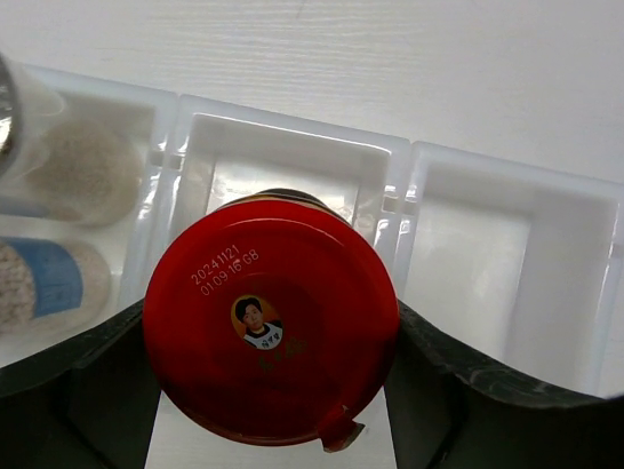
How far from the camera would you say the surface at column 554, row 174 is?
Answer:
About 23.6 centimeters from the camera.
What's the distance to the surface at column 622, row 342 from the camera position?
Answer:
It's 31.5 centimeters away.
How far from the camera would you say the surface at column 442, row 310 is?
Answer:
I'd estimate 30.6 centimeters.
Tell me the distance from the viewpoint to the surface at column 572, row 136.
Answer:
Maybe 31.8 centimeters.
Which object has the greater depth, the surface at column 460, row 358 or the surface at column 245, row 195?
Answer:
That would be the surface at column 245, row 195.
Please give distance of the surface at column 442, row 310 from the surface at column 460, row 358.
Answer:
About 22.4 centimeters.
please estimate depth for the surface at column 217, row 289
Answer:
Looks like 10.6 centimeters.
